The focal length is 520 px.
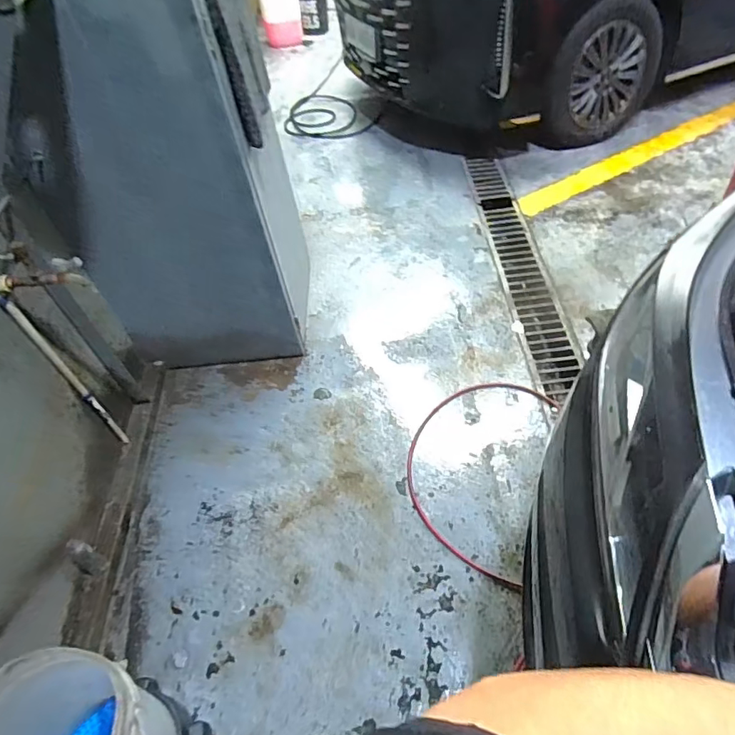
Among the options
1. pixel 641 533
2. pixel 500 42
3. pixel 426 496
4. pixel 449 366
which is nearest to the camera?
pixel 641 533

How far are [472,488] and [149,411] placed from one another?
1.150 m

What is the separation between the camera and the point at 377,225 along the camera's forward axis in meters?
2.472

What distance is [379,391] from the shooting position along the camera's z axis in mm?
1838

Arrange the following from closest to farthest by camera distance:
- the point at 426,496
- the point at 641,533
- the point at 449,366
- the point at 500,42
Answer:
1. the point at 641,533
2. the point at 426,496
3. the point at 449,366
4. the point at 500,42

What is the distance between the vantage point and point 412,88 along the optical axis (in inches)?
102.06

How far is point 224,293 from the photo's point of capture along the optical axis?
6.294 ft

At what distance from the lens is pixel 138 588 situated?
1465 mm

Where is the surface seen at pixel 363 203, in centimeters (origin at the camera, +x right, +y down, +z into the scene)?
(-0.4, -79.9, 261.4)

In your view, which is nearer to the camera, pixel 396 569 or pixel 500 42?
pixel 396 569

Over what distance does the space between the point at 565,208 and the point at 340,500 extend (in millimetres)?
1695

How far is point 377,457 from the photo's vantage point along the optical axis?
65.44 inches

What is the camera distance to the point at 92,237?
1724mm

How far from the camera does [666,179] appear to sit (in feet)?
7.786

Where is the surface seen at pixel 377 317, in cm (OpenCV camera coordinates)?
(5.0, -19.9, 211.9)

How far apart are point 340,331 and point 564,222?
44.69 inches

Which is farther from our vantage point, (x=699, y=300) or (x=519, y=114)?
(x=519, y=114)

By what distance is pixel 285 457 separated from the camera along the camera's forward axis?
1729 mm

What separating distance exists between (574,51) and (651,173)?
0.658 m

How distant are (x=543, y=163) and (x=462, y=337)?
1198mm

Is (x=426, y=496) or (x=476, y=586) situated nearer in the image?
(x=476, y=586)

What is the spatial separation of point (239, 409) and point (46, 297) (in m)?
0.665

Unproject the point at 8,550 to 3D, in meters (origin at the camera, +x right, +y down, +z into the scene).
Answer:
(-0.887, 0.462, 1.374)
